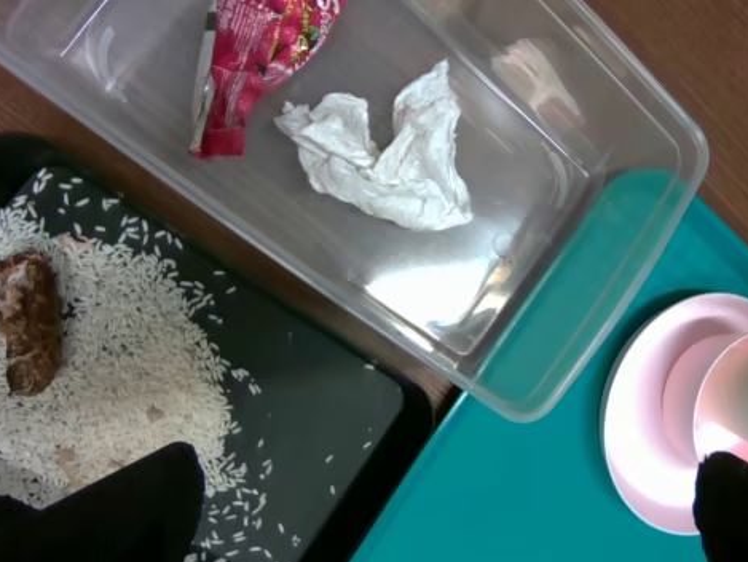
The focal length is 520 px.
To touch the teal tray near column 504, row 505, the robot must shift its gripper 2 inches right, 9 inches down and 8 inches forward.
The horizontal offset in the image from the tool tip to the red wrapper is 4 inches left.
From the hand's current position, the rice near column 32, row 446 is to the left.
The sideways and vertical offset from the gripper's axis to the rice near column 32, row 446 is 9 inches left and 5 inches down.
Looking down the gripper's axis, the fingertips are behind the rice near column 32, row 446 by 6 inches.
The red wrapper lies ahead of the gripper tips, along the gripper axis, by 9 inches.
